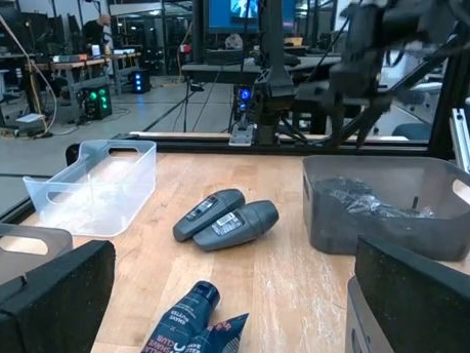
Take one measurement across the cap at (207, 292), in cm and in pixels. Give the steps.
Physical size: about 2.6 cm
Edges: (196, 284), (218, 300)
Size in the image = sqrt((218 - 196)^2 + (300 - 284)^2) = 27 px
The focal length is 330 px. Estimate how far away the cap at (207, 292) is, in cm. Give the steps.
Distance = focal length * physical size / size in the image = 330 * 2.6 / 27 = 31.8 cm
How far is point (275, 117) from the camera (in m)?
0.72
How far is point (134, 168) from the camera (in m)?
0.48
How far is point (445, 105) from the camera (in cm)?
62.3
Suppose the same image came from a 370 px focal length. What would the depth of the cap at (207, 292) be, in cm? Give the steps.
Distance = focal length * physical size / size in the image = 370 * 2.6 / 27 = 35.6 cm
